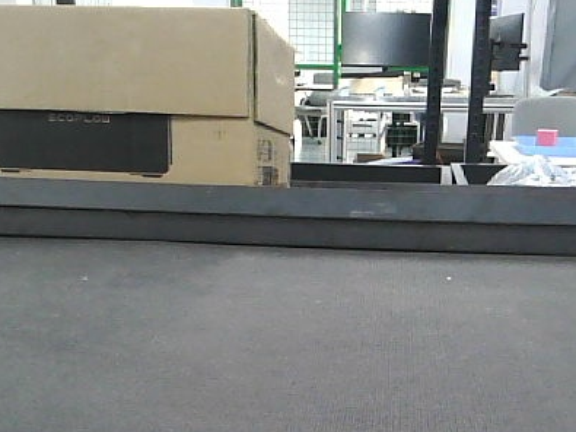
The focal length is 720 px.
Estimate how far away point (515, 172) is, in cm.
163.0
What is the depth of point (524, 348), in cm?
61.9
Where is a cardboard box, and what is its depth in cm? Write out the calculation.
Pixel: (75, 92)
Opposite edges: (95, 178), (98, 7)
Size in the image = √((98 - 95)² + (178 - 7)²) = 171 px
Real size ≈ 21.0 cm
Distance = focal length × real size / size in the image = 720 × 21.0 / 171 = 88.4 cm
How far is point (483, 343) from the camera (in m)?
0.629
